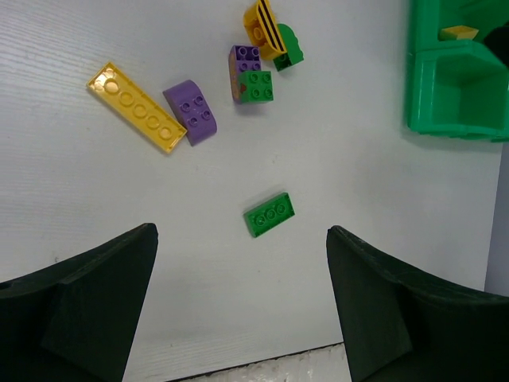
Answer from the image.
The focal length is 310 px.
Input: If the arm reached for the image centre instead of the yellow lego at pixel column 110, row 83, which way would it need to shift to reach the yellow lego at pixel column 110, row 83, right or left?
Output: left
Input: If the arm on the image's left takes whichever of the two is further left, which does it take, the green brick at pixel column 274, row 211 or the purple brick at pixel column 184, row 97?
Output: the purple brick
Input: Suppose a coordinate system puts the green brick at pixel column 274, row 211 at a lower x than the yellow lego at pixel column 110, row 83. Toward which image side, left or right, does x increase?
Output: left
